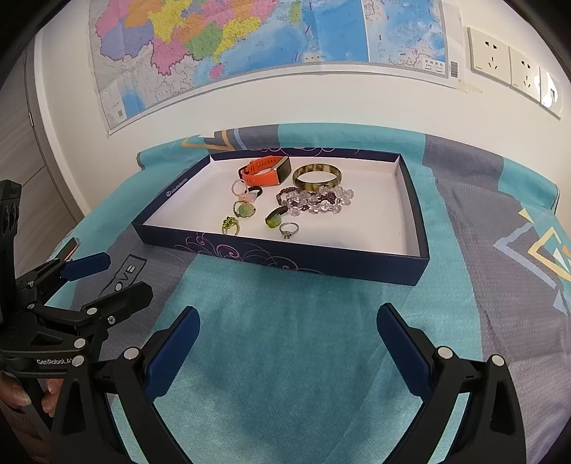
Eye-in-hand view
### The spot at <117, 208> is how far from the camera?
about 325 millimetres

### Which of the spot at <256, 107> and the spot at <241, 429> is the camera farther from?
the spot at <256, 107>

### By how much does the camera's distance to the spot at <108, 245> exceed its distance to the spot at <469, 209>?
about 52 millimetres

